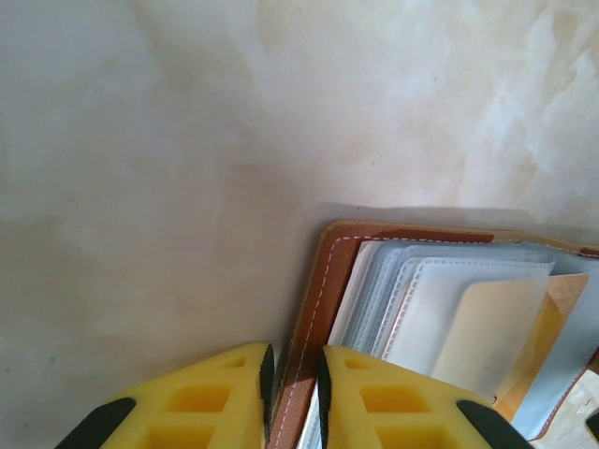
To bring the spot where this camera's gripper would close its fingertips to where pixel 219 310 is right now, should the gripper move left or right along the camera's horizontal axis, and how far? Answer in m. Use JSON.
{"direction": "left", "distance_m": 0.017}

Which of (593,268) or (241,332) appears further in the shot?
(593,268)

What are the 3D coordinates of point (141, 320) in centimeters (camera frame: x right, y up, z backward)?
(-3.0, -1.9, -7.4)

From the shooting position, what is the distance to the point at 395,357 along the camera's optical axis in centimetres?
9.8

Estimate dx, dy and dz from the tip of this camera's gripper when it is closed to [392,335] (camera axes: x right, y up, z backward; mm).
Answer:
(25, 7, 0)

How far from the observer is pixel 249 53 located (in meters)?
0.062

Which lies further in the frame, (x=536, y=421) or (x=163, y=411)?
(x=536, y=421)

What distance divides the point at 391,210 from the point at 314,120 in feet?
0.104

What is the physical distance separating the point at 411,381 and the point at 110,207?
2.49 inches

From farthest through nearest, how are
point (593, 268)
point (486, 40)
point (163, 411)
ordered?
point (593, 268) → point (486, 40) → point (163, 411)

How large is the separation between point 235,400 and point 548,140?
0.358 ft

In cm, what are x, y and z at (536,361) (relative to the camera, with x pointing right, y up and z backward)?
(8.7, -4.8, -13.0)

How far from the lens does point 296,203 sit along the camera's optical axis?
3.06 inches

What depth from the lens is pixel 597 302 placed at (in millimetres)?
129

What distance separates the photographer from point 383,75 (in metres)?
0.074

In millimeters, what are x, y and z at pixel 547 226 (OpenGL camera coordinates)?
(87, 0, -124)

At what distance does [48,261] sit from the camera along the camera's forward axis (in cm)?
6.2

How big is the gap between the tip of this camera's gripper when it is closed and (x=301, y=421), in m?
0.020

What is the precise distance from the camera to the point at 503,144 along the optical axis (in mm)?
98

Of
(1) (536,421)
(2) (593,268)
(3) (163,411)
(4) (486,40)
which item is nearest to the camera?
(3) (163,411)

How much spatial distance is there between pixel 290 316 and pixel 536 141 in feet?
0.278

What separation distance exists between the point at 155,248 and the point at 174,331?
2.0 cm

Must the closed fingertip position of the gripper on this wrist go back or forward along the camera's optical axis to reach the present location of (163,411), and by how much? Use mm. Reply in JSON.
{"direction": "back", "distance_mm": 33}

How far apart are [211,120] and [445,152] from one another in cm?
5.8

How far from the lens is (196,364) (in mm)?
77

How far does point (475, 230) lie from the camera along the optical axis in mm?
100

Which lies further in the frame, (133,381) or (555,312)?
(555,312)
